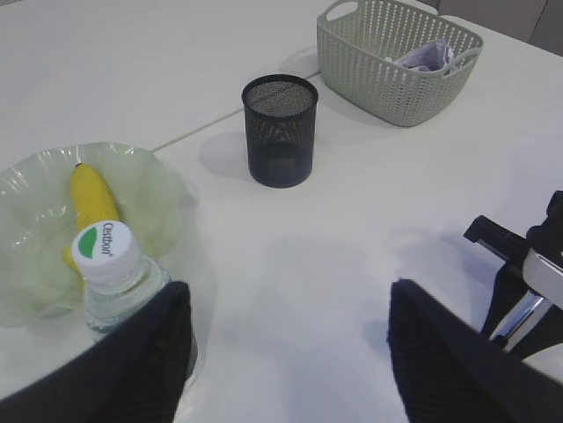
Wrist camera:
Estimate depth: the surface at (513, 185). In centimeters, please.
~52.1 centimetres

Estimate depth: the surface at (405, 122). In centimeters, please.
~59.4 centimetres

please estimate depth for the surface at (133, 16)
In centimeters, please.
~84.2 centimetres

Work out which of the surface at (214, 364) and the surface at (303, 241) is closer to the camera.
the surface at (214, 364)

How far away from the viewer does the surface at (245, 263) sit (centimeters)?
~44.1 centimetres

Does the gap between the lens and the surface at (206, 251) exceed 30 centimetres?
yep

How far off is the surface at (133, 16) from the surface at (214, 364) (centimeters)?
~72.0 centimetres

